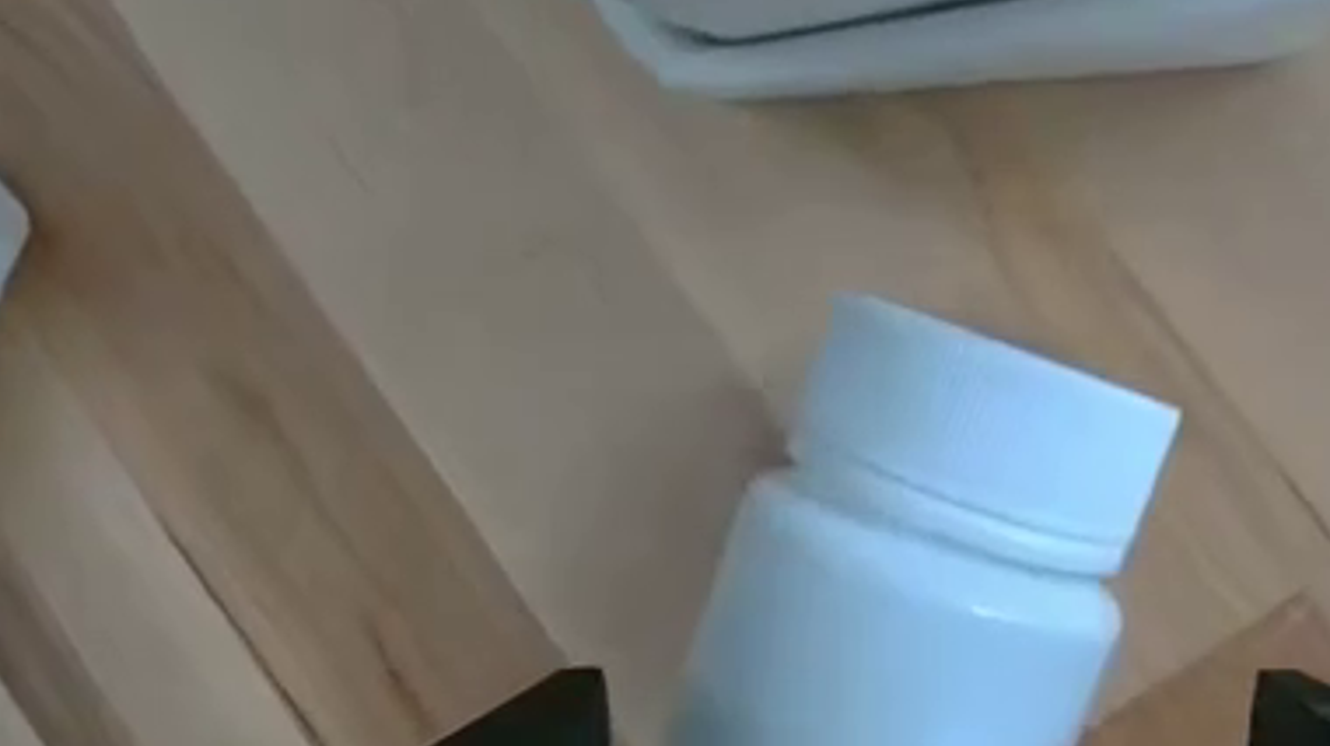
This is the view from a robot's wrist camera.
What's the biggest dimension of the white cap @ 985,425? Roughly 32 millimetres
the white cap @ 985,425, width Roughly 14 millimetres
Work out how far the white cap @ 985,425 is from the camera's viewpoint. Roughly 95 millimetres
